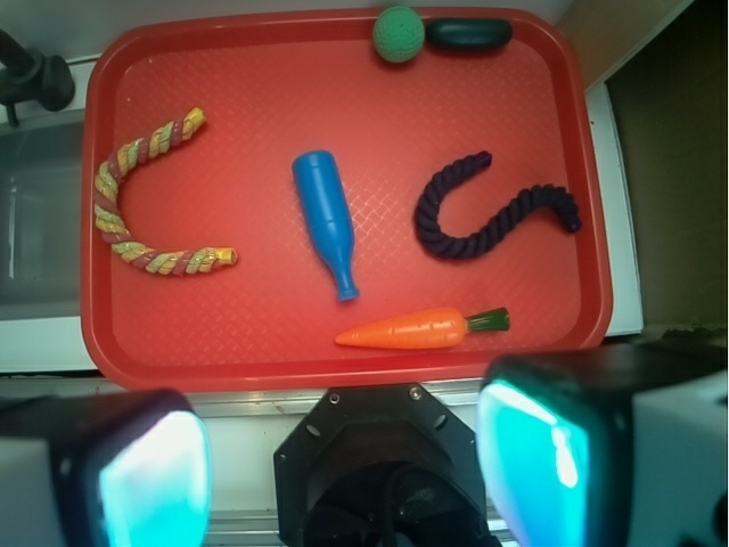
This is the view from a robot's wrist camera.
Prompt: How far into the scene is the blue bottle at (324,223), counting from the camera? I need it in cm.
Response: ~27.9 centimeters.

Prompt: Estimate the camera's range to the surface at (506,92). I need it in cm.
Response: ~31.3 centimeters.

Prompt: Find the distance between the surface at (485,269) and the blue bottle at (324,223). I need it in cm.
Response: ~13.4 centimeters.

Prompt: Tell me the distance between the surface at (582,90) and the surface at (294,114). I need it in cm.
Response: ~24.6 centimeters.

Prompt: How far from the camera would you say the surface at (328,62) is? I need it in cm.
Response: ~31.3 centimeters.

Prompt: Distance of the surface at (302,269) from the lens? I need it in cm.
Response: ~29.8 centimeters.

